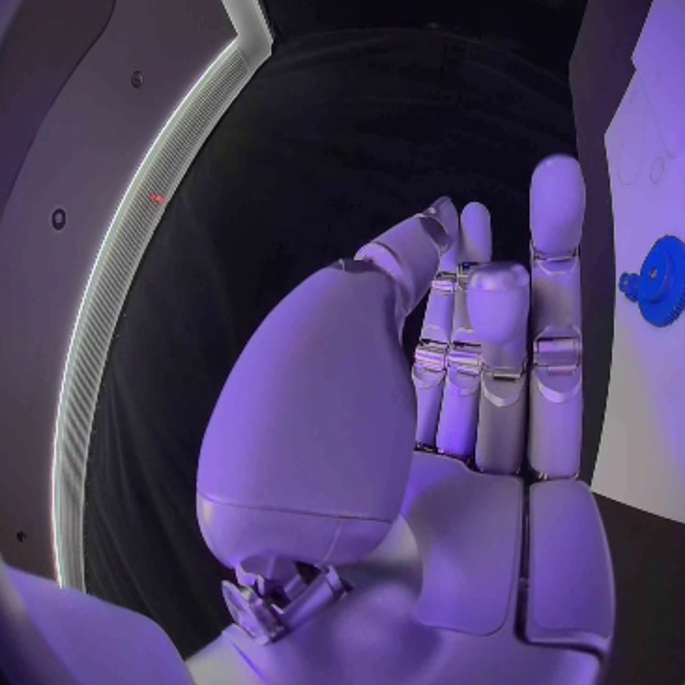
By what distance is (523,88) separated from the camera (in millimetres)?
532

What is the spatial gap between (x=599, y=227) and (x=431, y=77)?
0.788 m

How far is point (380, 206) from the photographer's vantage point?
2.171 ft

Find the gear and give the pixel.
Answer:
(661, 279)

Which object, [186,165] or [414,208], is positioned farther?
[186,165]

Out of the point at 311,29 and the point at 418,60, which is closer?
the point at 418,60

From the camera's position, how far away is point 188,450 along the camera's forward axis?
29.56 inches

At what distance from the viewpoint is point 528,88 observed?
1.719 ft

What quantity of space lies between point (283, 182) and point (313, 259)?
0.299 m

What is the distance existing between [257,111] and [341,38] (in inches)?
19.96

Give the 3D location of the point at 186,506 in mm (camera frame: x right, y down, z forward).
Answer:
(-522, 435, 719)

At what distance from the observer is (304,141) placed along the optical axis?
81.8 centimetres

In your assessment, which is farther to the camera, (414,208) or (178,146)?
(178,146)

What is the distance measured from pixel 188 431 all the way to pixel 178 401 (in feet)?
0.307

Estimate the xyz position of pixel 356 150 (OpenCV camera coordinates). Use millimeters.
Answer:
(31, -488, 726)

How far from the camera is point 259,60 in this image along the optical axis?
109.9cm

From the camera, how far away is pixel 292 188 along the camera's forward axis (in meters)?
0.788

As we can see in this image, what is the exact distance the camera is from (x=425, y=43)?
2.293 ft
